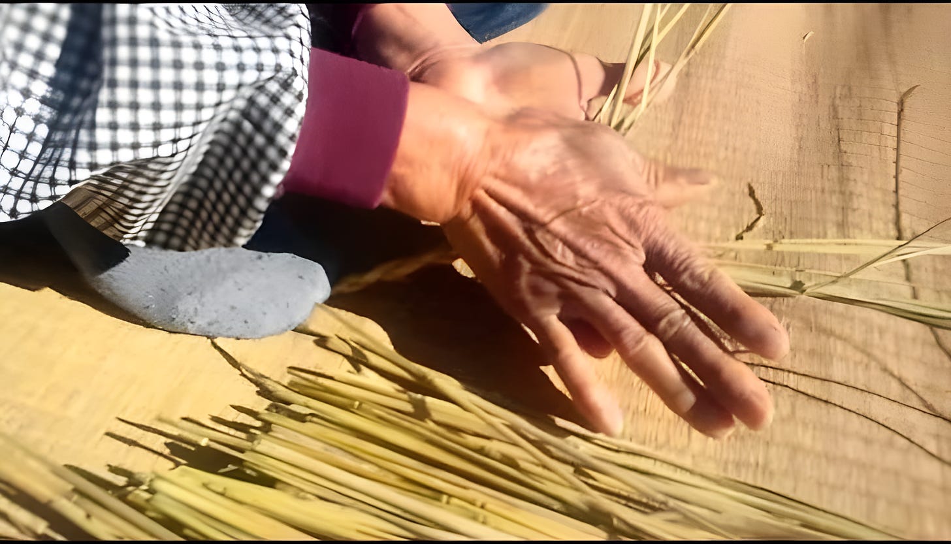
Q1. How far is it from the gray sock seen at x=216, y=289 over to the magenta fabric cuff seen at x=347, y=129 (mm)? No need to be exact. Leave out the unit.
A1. 114

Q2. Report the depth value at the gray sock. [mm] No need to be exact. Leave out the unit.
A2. 424

